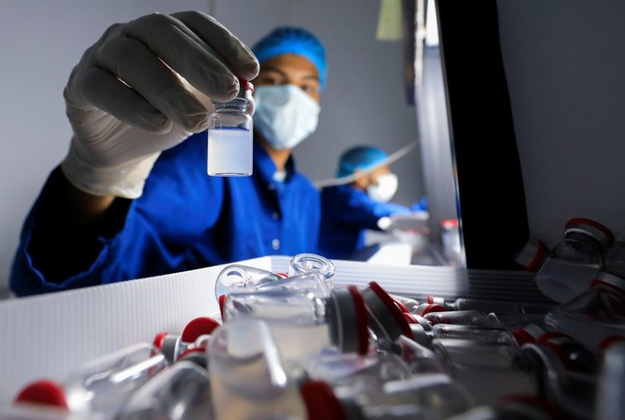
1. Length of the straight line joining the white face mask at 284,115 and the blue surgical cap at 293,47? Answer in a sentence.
The vector from the white face mask at 284,115 to the blue surgical cap at 293,47 has a length of 0.18 m.
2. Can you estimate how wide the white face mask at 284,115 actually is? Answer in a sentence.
From the image, the width of the white face mask at 284,115 is estimated at 0.17 m.
